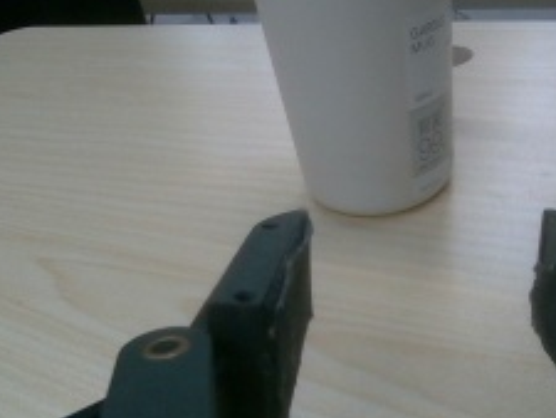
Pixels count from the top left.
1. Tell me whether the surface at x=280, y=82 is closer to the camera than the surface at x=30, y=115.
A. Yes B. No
A
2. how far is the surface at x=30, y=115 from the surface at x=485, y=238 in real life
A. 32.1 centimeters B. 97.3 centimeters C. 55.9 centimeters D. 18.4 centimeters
A
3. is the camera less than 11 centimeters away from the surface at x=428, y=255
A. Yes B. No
B
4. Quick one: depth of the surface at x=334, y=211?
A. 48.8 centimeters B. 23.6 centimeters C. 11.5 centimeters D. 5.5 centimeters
B
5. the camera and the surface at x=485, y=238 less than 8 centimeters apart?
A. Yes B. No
B
